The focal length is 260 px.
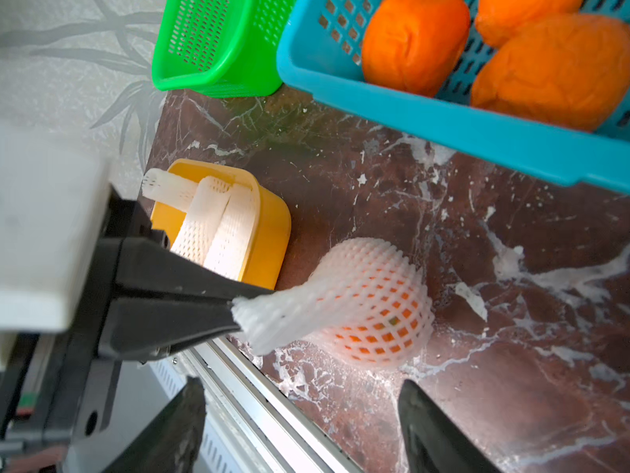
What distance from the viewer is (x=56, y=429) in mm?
82

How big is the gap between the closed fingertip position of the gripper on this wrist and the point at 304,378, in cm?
18.5

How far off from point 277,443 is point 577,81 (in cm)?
33.6

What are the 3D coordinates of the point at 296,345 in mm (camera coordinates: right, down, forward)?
(-20, 105, 274)

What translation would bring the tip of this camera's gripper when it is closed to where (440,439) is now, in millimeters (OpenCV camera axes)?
(37, -3, -26)

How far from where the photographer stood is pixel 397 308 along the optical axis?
0.156 metres

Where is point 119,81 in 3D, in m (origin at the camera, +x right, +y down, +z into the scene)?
(-0.458, -0.336, 0.594)

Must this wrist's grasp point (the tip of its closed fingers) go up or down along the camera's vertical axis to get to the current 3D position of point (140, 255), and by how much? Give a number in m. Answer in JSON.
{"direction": "up", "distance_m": 0.043}

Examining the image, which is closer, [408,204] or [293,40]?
[293,40]

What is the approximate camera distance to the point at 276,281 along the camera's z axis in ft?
0.971

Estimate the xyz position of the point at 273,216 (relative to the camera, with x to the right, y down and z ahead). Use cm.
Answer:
(-4.3, -1.9, 26.6)

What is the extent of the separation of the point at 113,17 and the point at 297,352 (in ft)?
2.494

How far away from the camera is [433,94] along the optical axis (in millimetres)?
209

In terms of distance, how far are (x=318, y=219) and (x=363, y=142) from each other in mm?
85

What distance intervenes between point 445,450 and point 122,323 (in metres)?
0.114

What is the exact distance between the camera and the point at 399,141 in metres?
0.248

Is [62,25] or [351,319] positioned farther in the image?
[62,25]

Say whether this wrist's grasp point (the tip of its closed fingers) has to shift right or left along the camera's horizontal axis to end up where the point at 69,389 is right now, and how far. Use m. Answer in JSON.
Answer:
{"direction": "left", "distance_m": 0.080}

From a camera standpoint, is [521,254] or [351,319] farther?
[521,254]

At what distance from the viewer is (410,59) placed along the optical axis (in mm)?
186

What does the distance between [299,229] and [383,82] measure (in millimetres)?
155

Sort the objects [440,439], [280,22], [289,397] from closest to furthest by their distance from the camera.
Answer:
[440,439]
[289,397]
[280,22]

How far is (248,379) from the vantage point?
0.997 feet

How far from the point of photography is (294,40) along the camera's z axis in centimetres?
19.8

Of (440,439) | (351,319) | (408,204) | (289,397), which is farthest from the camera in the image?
(289,397)

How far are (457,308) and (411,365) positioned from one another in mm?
54

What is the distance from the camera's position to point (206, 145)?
1.508 ft
